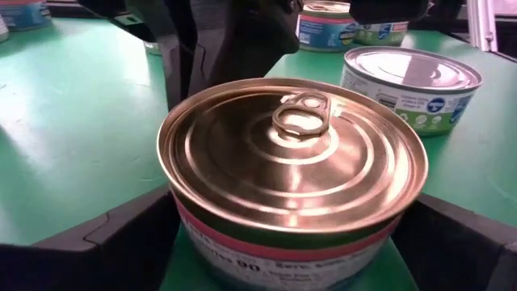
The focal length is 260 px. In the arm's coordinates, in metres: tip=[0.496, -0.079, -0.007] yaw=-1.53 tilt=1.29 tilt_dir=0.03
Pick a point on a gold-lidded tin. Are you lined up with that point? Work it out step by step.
Gold-lidded tin: at (292, 158)
Spot straight below the gripper: (284, 193)
Offset right in the image ≈ 0.000 m
Offset up in the image ≈ -0.012 m, ignoring height (the point only appears above the landing spot because of the viewpoint)
Image right, in the arm's axes = (cos(yaw), sin(yaw)) = (cos(-1.53), sin(-1.53)) = (0.041, -0.999)
Image up, in the arm's axes = (-sin(yaw), cos(yaw)) = (0.999, 0.041)
Move = offset right × image right + offset up × image up = 0.000 × (0.041, -0.999) + (-0.012) × (0.999, 0.041) = (-0.012, 0.000) m
Target = tip + move = (0.496, -0.079) + (-0.012, 0.000) = (0.484, -0.079) m
Length of the move = √((-0.012)² + 0.000²) = 0.012 m
Lined up (within 0.02 m)? 0.012 < 0.02, so yes
